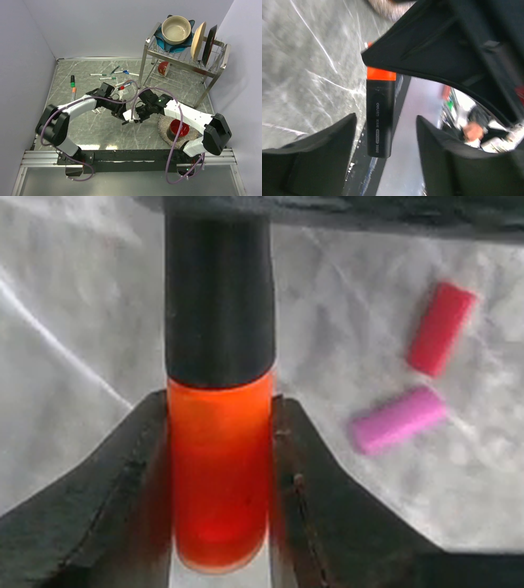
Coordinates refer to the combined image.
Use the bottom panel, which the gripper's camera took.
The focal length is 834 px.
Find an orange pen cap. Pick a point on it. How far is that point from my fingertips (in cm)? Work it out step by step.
Where the fingertips would meet: pixel (219, 415), depth ≈ 14.9 cm
Orange pen cap: pixel (218, 473), depth ≈ 10.5 cm
Ahead = object depth − fingertip depth = 10.5 − 14.9 = -4.4 cm
Right of the fingertips ≈ 0.1 cm
Down from the fingertips ≈ 0.2 cm
Total distance = √(ahead² + right² + down²) = √((-4.4)² + 0.1² + 0.2²) = 4.4 cm
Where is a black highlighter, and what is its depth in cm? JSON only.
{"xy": [214, 285], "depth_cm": 11.9}
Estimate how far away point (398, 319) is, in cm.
27.4
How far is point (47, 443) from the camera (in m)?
0.253
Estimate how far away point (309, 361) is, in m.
0.269
